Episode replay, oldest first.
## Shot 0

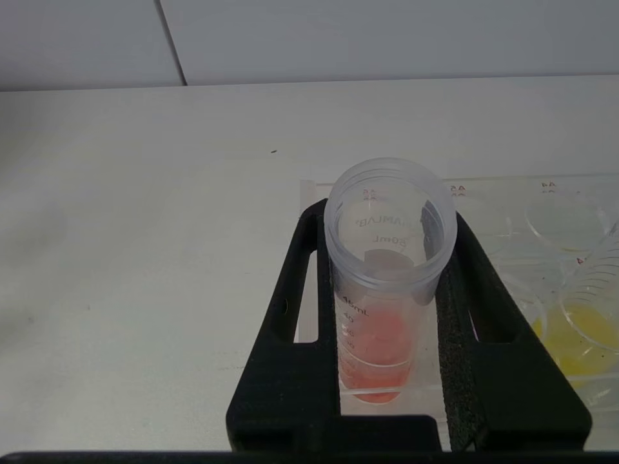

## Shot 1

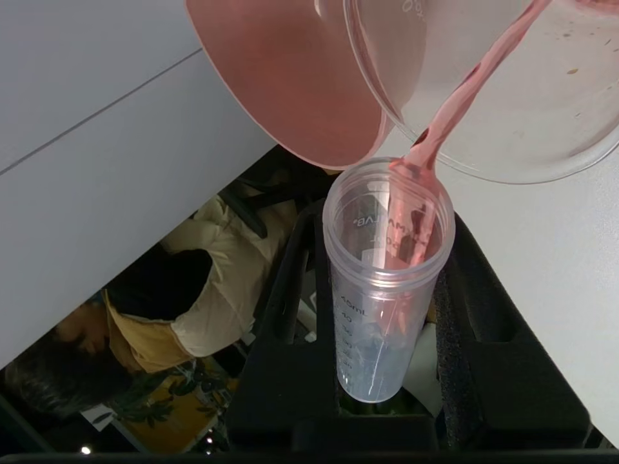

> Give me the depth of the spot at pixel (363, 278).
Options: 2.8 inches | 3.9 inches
3.9 inches
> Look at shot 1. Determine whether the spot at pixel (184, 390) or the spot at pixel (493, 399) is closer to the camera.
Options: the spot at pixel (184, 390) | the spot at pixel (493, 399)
the spot at pixel (493, 399)
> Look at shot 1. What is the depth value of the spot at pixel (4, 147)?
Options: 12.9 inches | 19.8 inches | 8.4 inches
12.9 inches
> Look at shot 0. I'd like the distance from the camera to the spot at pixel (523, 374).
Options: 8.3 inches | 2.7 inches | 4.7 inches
2.7 inches
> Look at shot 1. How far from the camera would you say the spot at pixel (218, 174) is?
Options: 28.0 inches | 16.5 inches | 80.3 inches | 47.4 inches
28.0 inches
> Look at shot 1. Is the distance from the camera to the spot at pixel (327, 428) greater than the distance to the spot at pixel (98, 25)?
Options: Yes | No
No
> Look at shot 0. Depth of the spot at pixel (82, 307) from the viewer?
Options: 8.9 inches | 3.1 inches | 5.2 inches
8.9 inches
